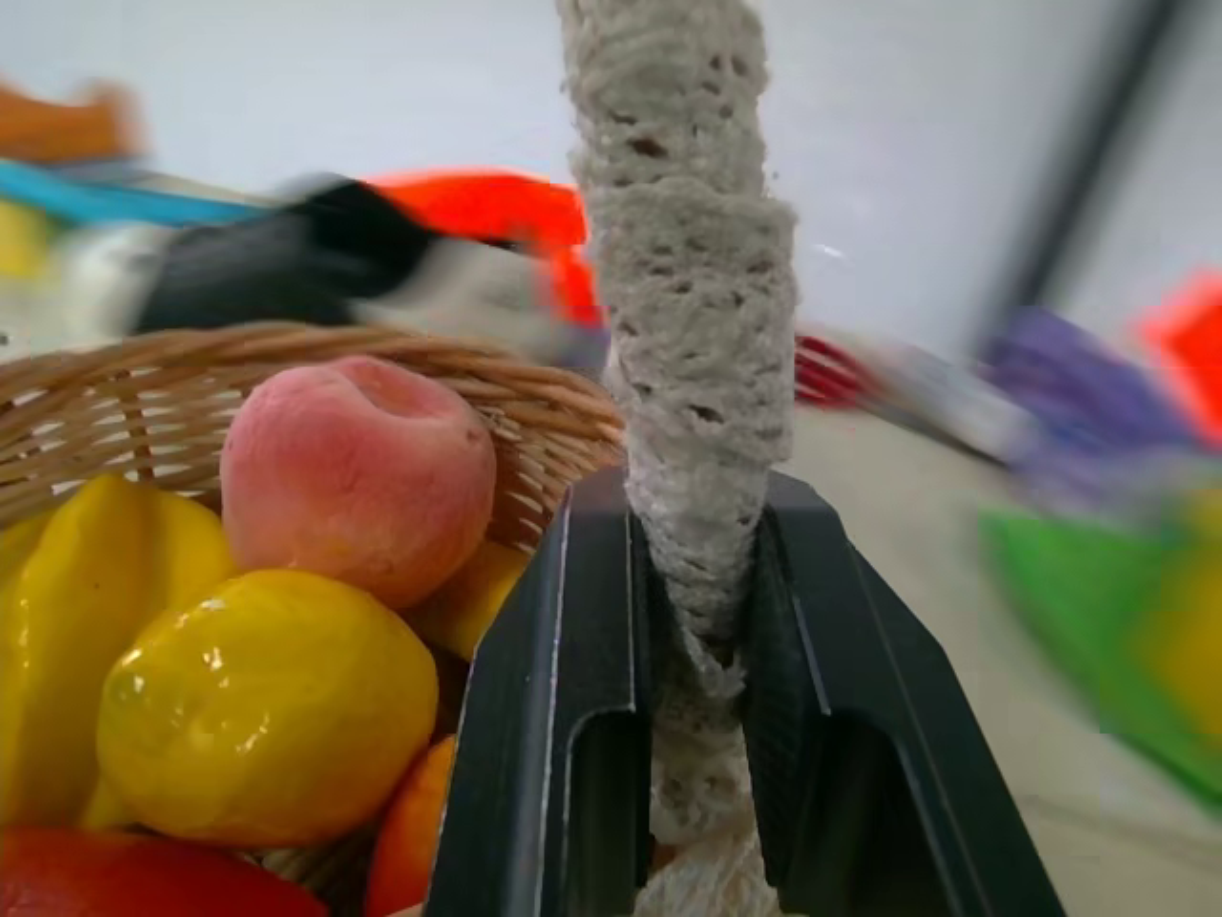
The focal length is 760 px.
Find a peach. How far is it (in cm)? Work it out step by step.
Pixel: (358, 469)
Edges: (226, 441), (489, 510)
Apparent size = √((489 − 226)² + (510 − 441)²) = 272 px
Actual size ≈ 6.6 cm
Depth = focal length × actual size / apparent size = 760 × 6.6 / 272 = 18.4 cm
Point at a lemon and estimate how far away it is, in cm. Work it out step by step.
Pixel: (264, 717)
Edges: (106, 684), (430, 734)
Apparent size = √((430 − 106)² + (734 − 684)²) = 328 px
Actual size ≈ 6.2 cm
Depth = focal length × actual size / apparent size = 760 × 6.2 / 328 = 14.4 cm
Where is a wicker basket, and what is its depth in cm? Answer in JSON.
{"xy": [142, 409], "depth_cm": 21.3}
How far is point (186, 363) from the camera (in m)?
0.214
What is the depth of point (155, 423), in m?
0.216
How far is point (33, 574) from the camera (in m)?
0.163
